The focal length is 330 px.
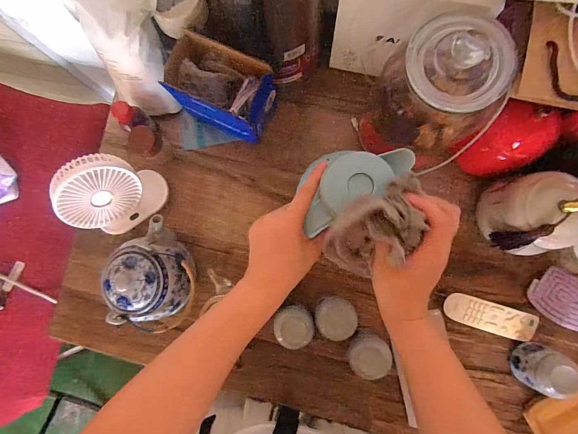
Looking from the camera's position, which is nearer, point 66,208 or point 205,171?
point 66,208

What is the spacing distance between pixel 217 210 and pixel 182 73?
9.11 inches

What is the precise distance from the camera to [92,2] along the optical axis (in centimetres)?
44.1

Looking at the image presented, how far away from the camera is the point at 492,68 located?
1.236 ft

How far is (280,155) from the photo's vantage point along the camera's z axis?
0.616 metres

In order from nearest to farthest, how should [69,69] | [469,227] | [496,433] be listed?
1. [496,433]
2. [469,227]
3. [69,69]

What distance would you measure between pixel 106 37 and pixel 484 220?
0.649 m

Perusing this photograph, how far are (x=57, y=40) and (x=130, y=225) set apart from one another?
1.785 ft

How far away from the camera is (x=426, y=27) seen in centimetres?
38.0

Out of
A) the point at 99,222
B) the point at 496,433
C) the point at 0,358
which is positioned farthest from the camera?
the point at 0,358

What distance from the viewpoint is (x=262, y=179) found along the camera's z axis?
60.6cm

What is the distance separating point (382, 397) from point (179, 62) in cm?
62.6

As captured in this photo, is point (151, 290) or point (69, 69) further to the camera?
point (69, 69)

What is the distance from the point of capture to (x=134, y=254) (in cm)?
49.7

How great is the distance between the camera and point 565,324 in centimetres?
54.9

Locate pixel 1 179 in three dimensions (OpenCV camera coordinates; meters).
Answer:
(-0.600, -0.079, 0.661)

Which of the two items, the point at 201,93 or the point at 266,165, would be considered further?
the point at 266,165

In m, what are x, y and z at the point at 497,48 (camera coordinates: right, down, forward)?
(0.225, -0.183, 0.372)

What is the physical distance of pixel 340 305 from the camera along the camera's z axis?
517mm

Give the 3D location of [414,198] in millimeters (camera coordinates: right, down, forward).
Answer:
(118, -17, 322)

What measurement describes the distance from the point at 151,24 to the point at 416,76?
0.393m

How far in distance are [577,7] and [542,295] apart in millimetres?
414

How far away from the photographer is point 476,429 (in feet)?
1.058
